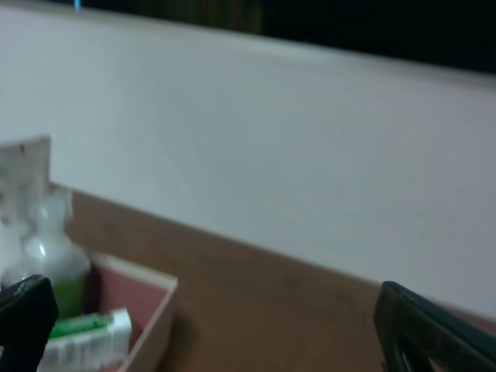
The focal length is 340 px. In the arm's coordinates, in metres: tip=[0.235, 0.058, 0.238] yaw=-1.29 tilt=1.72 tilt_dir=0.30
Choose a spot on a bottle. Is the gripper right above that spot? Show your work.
Bottle: at (55, 259)
Spot straight below the gripper: below the picture
Gap right in the picture ≈ -0.128 m
Gap up in the picture ≈ 0.188 m
Picture right, in the arm's axes = (cos(yaw), sin(yaw)) = (cos(-1.29), sin(-1.29)) = (0.277, -0.961)
Picture up, in the arm's axes = (-sin(yaw), cos(yaw)) = (0.961, 0.277)
Move = gap right · picture right + gap up · picture up = -0.128 · (0.277, -0.961) + 0.188 · (0.961, 0.277) = (0.145, 0.175) m
Goal = tip + move = (0.235, 0.058) + (0.145, 0.175) = (0.380, 0.233) m
Distance to move = √(0.145² + 0.175²) = 0.227 m
Lined up (within 0.02 m)? 0.227 ≥ 0.02, so no
